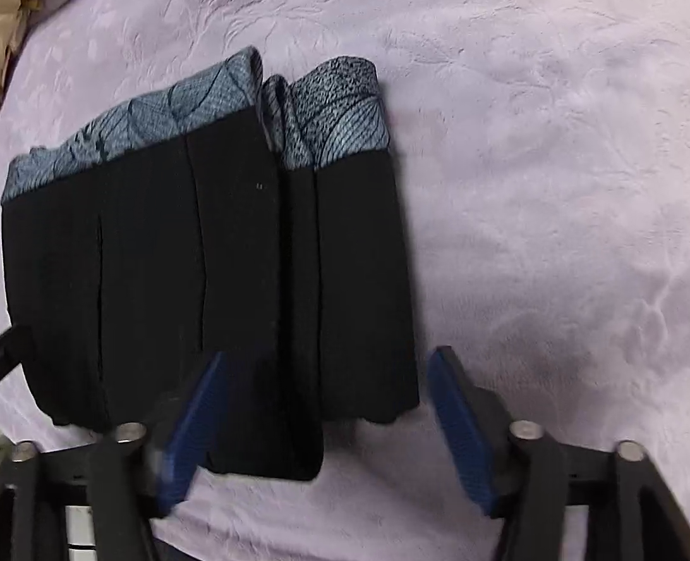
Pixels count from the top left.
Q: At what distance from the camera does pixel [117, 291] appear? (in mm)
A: 183 millimetres from the camera.
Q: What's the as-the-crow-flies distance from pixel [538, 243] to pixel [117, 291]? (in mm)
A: Approximately 212 millimetres.
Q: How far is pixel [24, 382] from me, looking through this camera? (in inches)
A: Approximately 13.0 inches.
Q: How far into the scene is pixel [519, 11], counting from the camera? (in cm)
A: Roughly 16.2 centimetres from the viewpoint.
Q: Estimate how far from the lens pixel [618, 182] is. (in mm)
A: 146 millimetres.
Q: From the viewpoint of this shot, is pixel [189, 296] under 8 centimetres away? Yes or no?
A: no
